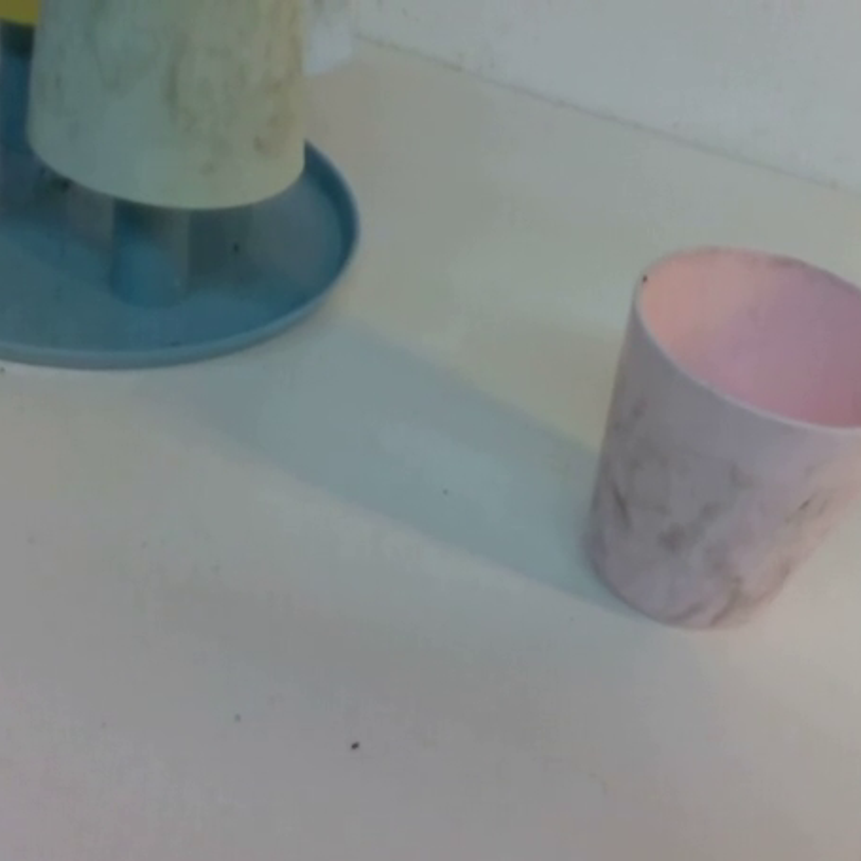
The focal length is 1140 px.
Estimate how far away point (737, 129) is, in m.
0.554
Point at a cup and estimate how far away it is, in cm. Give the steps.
Pixel: (773, 386)
Edges: (716, 621), (803, 264)
Size in the image = √((803 − 716)² + (621 − 264)²) = 367 px
Physical size ≈ 10.0 cm
Distance = focal length × physical size ÷ size in the image = 1140 × 10.0 ÷ 367 = 31.1 cm
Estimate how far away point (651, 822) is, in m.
0.270
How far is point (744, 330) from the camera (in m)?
0.322
